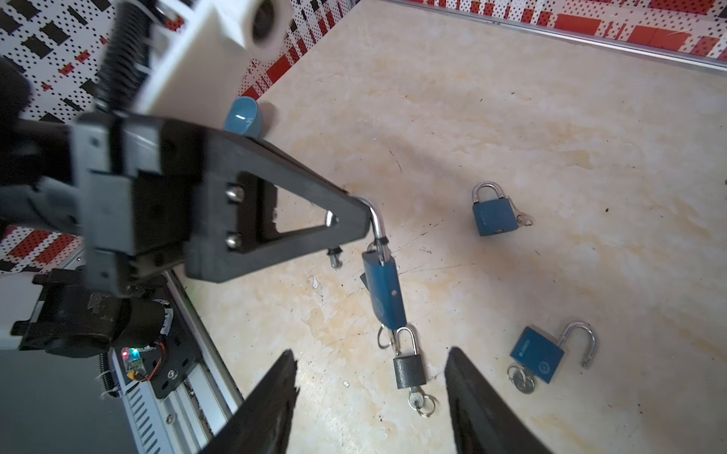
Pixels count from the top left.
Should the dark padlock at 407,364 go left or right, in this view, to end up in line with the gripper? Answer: left
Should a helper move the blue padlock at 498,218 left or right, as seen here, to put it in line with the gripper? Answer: left
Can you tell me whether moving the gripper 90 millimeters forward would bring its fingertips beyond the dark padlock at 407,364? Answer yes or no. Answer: no
